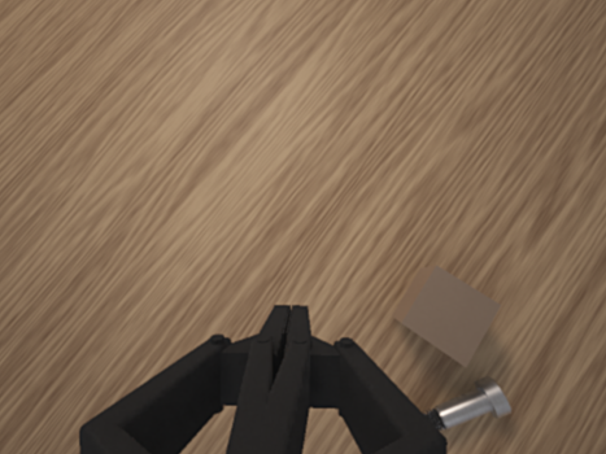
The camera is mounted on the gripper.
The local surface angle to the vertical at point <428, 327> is 90 degrees.
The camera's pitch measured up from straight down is 13 degrees.
